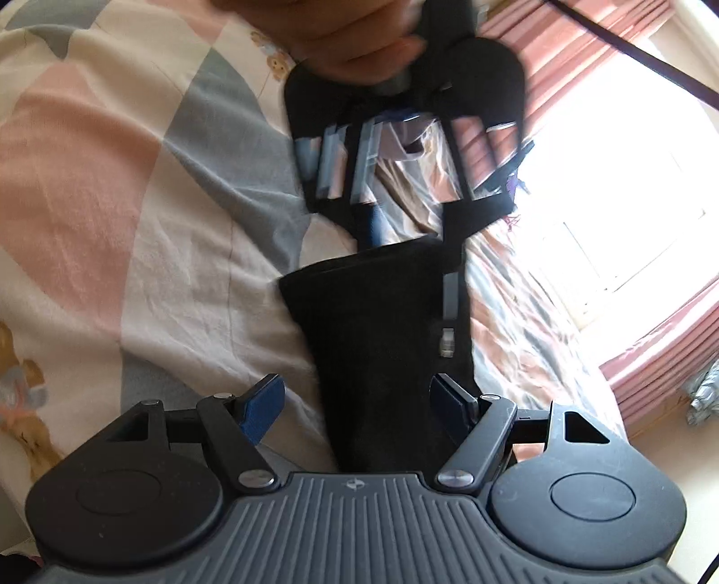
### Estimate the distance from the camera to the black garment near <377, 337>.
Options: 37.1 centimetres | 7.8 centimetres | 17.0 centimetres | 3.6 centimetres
17.0 centimetres

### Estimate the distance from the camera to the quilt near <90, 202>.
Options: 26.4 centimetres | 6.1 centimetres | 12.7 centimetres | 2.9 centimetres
12.7 centimetres

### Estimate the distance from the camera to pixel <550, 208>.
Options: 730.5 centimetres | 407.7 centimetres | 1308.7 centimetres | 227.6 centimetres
227.6 centimetres

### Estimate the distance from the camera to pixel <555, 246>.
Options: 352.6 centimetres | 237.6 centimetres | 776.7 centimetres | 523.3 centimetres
237.6 centimetres

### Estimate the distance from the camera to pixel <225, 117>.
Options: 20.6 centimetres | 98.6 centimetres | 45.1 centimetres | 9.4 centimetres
20.6 centimetres

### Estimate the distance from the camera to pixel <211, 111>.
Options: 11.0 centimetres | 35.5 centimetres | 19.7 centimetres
19.7 centimetres

